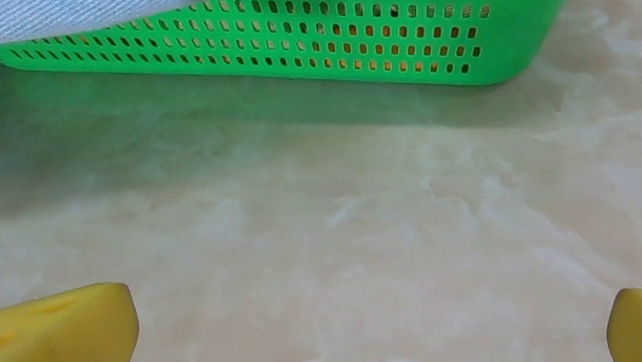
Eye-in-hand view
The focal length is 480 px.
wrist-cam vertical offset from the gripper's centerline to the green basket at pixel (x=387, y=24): 26 millimeters up.
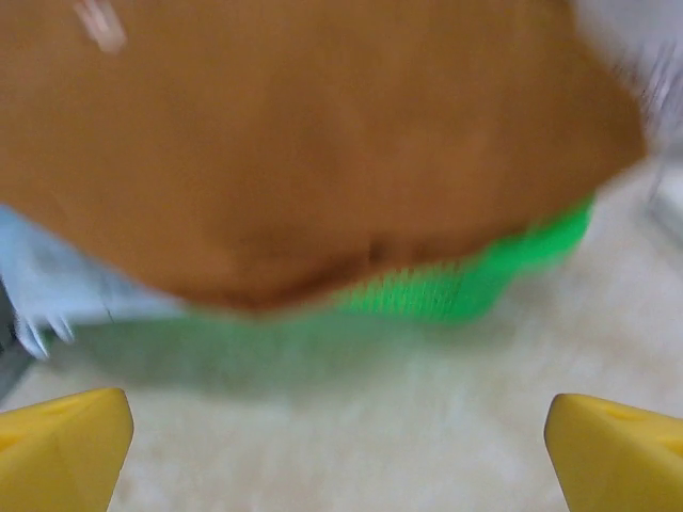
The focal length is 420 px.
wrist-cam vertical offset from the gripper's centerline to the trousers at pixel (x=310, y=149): 33 millimeters up.
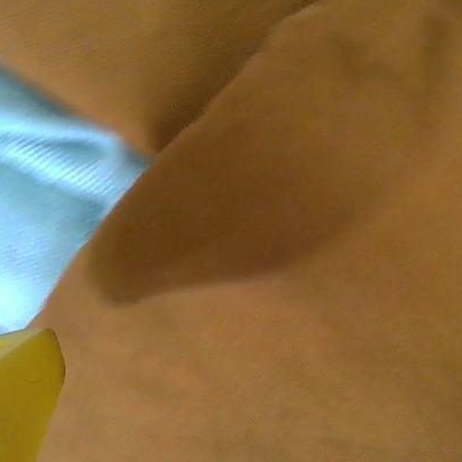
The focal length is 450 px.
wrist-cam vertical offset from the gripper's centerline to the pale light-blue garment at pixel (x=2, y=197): 19 millimeters up.
